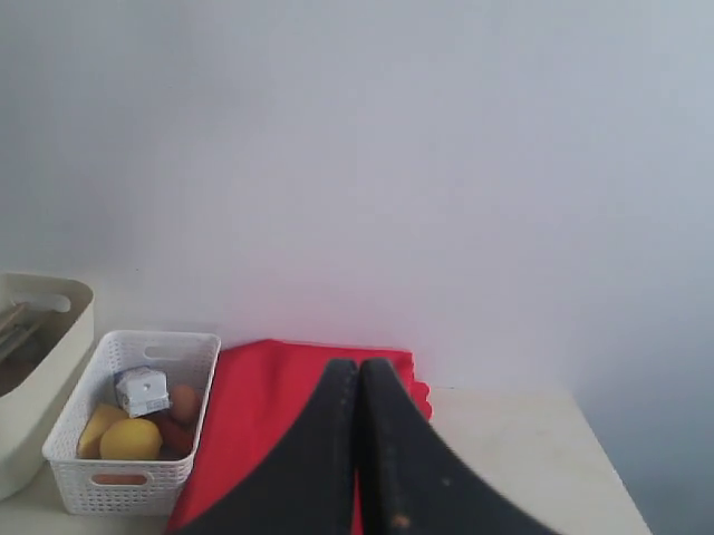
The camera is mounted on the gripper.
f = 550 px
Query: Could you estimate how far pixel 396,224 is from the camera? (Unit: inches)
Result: 27.4 inches.
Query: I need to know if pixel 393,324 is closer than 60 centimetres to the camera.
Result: No.
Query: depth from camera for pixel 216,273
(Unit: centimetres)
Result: 72.5 centimetres.
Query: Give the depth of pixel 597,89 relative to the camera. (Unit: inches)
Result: 24.6 inches.
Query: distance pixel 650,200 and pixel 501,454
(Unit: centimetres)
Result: 37.4 centimetres.
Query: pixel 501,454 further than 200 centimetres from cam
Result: No.
